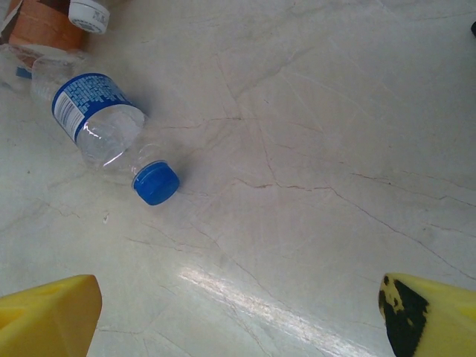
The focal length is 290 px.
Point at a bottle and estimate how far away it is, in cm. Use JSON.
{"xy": [86, 103], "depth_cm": 21.5}
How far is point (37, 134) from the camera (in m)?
0.328
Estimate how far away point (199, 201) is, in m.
0.230
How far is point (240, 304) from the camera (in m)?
0.210
